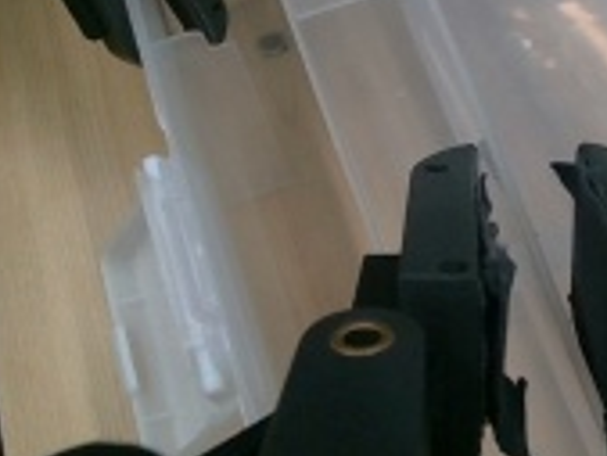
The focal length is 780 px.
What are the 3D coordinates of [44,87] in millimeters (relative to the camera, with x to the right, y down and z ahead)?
(-103, -58, 341)

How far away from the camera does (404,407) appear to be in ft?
0.202

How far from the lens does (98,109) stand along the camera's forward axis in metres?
0.334

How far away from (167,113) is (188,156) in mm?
13

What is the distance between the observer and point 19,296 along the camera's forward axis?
307 millimetres

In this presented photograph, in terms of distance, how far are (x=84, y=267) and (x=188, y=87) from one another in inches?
4.22

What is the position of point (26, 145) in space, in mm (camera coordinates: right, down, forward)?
(-106, -34, 332)

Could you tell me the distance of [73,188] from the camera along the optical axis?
32.1cm

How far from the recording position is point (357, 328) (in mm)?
72

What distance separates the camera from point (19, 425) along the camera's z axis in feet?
0.948

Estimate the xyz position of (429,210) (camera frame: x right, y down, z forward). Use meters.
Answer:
(0.015, -0.002, 0.089)

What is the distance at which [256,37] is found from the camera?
13.15 inches

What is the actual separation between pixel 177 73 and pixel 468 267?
0.161 meters

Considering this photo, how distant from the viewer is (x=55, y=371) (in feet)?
0.965

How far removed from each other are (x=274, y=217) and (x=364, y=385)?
23.8 cm

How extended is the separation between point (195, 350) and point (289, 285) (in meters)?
0.110

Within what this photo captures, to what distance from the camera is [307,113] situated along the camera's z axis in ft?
1.039
